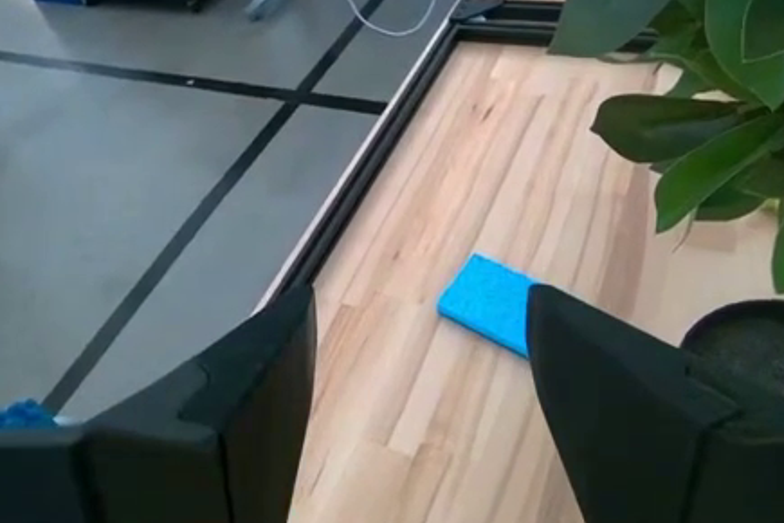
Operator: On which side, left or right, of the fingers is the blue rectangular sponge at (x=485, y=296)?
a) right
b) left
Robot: a)
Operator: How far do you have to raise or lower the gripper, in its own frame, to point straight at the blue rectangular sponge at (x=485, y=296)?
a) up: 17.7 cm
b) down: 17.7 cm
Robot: b)
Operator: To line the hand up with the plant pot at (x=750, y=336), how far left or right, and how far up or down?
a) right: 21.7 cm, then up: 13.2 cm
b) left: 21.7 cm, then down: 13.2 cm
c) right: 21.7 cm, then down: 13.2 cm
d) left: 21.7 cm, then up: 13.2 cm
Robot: c)
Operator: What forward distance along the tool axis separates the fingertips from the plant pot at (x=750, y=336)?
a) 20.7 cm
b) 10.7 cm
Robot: a)
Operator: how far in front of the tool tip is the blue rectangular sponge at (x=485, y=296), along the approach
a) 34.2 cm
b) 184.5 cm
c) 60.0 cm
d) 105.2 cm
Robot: a)
